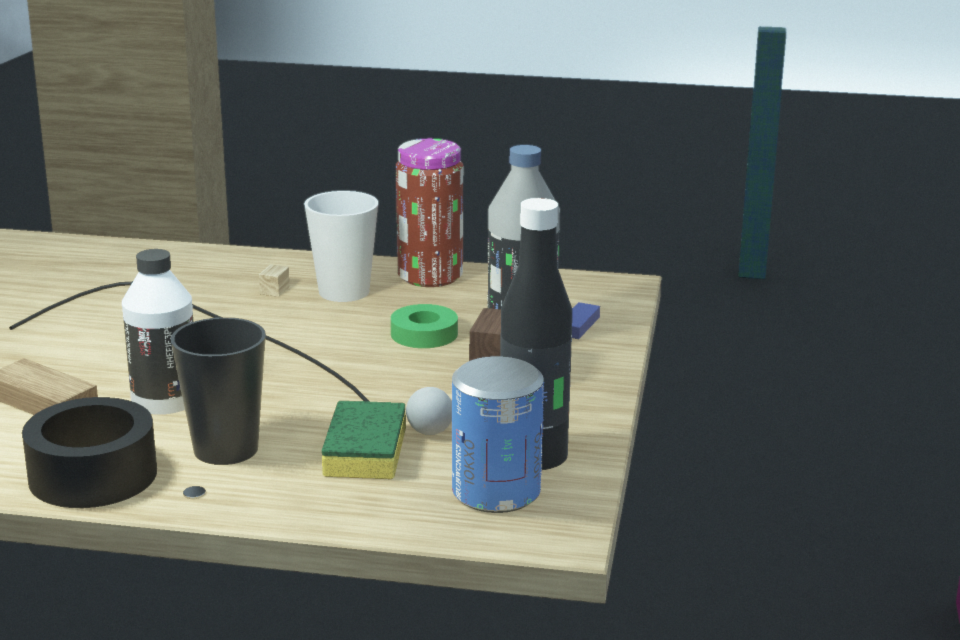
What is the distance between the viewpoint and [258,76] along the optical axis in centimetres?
593.0

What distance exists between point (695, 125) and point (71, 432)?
13.950 feet

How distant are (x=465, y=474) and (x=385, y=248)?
10.045 feet

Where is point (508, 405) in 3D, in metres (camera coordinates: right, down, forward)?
(0.022, 0.067, 1.236)

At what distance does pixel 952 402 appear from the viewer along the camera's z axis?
3.474 metres

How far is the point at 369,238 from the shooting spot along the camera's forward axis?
1.656m

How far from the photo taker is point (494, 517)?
1273 millimetres

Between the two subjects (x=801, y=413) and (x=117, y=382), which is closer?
(x=117, y=382)

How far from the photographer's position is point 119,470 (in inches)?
50.44

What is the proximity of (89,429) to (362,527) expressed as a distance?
27.1 cm

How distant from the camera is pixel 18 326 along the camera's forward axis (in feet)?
5.281

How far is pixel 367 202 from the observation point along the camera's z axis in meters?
1.683

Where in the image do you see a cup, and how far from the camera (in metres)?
[221, 386], 1.309 metres

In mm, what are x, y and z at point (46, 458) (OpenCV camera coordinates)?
(-351, 112, 1269)

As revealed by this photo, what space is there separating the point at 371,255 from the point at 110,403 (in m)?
0.407

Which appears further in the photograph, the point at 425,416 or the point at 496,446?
the point at 425,416

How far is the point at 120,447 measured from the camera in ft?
4.190

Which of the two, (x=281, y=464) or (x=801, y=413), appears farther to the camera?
(x=801, y=413)
